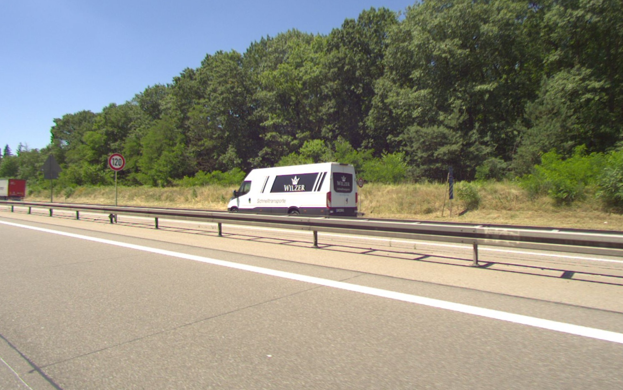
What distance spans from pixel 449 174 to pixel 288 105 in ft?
149

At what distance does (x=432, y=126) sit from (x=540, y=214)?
20620mm

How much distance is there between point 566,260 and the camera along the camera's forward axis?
866cm

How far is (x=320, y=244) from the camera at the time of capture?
1127 centimetres

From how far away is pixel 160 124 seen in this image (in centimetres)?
7217

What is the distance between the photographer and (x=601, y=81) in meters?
38.3

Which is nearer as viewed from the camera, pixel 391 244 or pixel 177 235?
pixel 391 244

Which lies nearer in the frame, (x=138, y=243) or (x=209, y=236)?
(x=138, y=243)

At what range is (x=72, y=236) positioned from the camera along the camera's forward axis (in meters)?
13.6

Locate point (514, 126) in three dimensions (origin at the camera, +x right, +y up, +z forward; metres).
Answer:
(20.36, 6.71, 41.60)

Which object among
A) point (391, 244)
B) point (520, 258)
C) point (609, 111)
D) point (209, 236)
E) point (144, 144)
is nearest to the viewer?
point (520, 258)

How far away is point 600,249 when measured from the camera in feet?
20.2

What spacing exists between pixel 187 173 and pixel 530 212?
55.7 metres

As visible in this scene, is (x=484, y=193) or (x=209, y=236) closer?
(x=209, y=236)

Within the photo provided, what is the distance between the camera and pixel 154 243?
37.9ft

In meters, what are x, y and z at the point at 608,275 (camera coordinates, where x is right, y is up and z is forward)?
(4.78, -1.27, 6.74)

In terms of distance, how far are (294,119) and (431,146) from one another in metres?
27.6

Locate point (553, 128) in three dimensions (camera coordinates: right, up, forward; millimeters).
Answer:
(19764, 5243, 33882)

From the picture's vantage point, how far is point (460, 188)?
30.8m

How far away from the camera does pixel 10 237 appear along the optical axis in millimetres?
13682

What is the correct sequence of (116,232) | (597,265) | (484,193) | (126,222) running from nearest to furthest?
(597,265) → (116,232) → (126,222) → (484,193)

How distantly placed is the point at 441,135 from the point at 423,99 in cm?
747

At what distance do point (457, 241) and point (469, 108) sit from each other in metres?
36.1
